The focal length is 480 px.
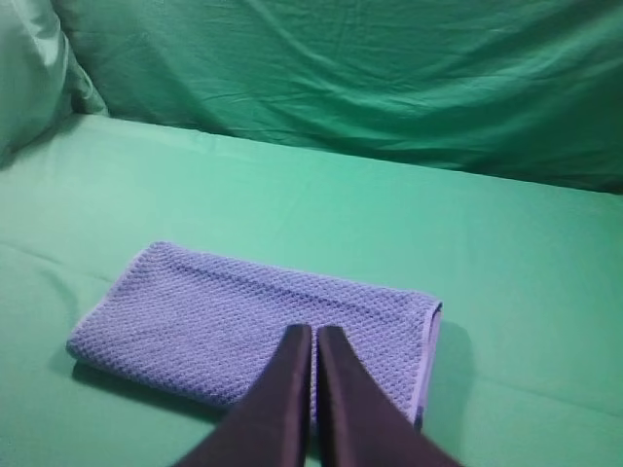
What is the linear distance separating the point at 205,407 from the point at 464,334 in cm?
29.6

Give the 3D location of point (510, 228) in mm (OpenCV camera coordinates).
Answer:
(273, 10, 661)

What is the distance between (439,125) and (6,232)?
71.2cm

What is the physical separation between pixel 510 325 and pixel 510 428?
0.399 ft

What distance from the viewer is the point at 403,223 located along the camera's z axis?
0.691 metres

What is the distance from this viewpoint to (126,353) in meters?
0.538

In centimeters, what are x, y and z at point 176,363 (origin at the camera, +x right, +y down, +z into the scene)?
(-14.7, 15.5, 52.4)

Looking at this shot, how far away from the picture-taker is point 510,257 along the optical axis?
24.54 inches

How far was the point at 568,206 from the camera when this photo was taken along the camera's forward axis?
680 millimetres

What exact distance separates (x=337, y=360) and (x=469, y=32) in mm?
666

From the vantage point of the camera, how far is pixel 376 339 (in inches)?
20.59

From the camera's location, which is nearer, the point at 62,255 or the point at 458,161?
the point at 62,255

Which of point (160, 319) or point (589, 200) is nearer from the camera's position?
point (160, 319)

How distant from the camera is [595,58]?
617 millimetres

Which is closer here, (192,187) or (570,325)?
(570,325)

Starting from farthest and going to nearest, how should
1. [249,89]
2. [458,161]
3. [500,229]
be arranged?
[249,89] → [458,161] → [500,229]

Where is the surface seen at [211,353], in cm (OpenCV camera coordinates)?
(-11.0, 14.6, 53.1)

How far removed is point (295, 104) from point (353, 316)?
45.2 centimetres

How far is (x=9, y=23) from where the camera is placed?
0.820 m

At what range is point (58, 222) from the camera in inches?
30.60

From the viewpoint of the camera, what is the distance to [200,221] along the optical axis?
742mm

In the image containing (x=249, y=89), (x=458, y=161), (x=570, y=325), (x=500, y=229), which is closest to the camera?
(x=570, y=325)

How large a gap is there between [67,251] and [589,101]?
0.771m
